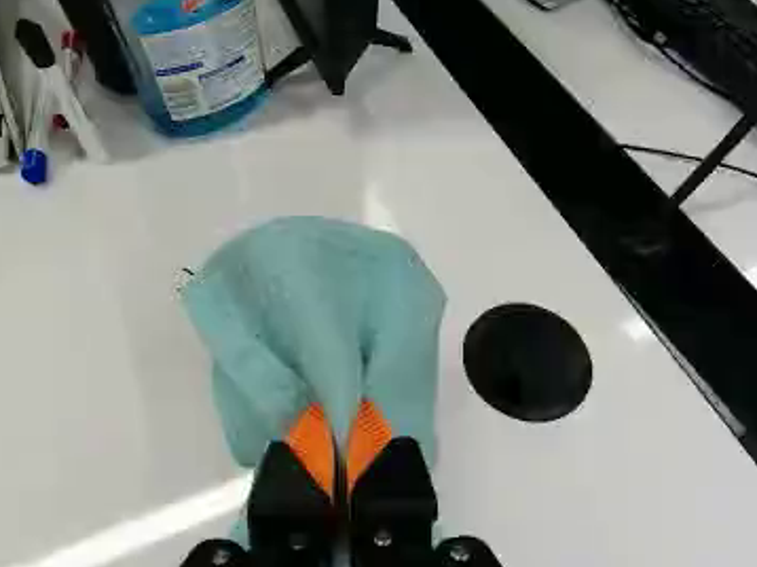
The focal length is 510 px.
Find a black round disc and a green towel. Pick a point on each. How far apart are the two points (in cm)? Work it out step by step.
Black round disc: at (527, 364), depth ≈ 35.5 cm
Green towel: at (311, 307), depth ≈ 19.8 cm
Gap in the image plane ≈ 14.5 cm
Depth gap = 35.5 - 19.8 = 15.7 cm
Total distance = √(gap in the image plane² + depth gap²) = √(14.5² + 15.7²) = 21.4 cm
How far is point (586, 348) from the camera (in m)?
0.361
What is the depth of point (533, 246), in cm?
40.3
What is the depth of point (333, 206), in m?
0.419
